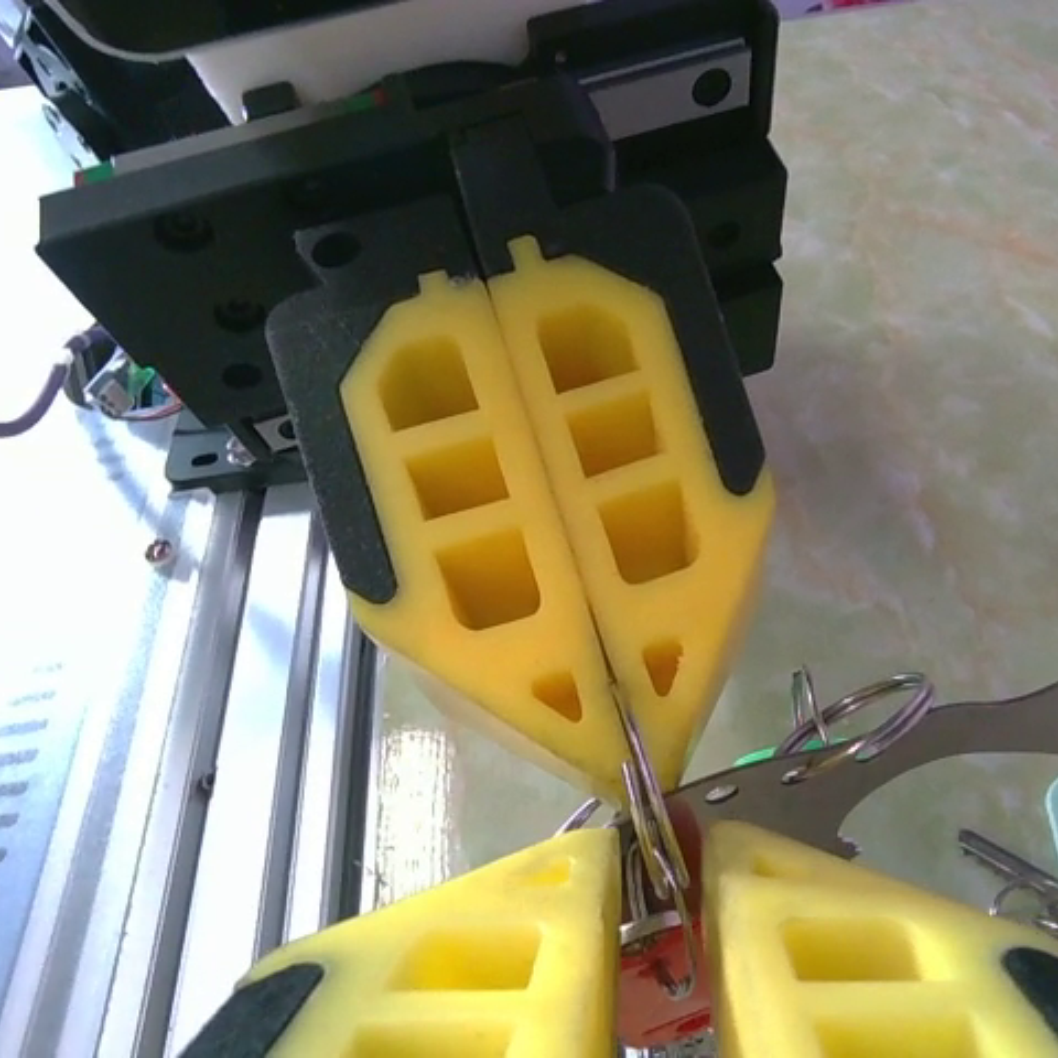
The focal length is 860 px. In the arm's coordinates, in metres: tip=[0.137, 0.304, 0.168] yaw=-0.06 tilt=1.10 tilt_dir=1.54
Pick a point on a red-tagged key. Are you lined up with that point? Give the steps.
Red-tagged key: pixel (657, 995)
Spot straight below the gripper: (661, 866)
Gap right in the picture: about -0.001 m
Gap up in the picture: about -0.009 m
Picture right, in the arm's axes = (cos(yaw), sin(yaw)) = (cos(-0.06), sin(-0.06)) = (0.998, -0.060)
Picture up, in the arm's axes = (-sin(yaw), cos(yaw)) = (0.060, 0.998)
Move = gap right * picture right + gap up * picture up = -0.001 * (0.998, -0.060) + (-0.009) * (0.060, 0.998) = (-0.002, -0.009) m
Target = tip + move = (0.137, 0.304) + (-0.002, -0.009) = (0.135, 0.295) m
Distance to move = sqrt((-0.002)^2 + (-0.009)^2) = 0.009 m
Lined up (within 0.02 m)? 0.009 < 0.02, so yes
